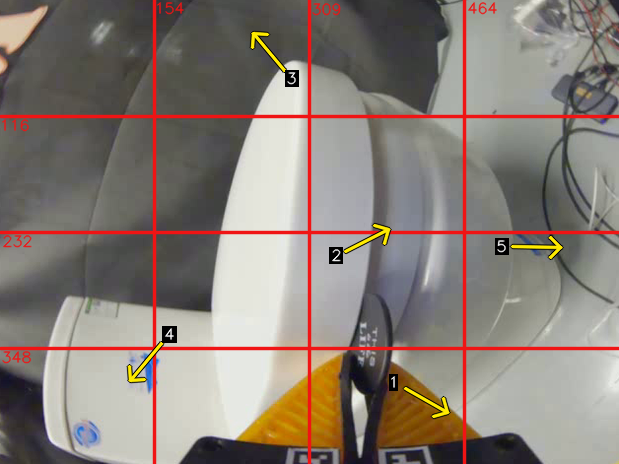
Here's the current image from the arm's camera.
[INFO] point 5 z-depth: 0.382 m.
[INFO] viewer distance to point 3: 0.610 m.
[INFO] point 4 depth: 0.379 m.
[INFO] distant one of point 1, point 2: Point 2.
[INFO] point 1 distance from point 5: 0.449 m.
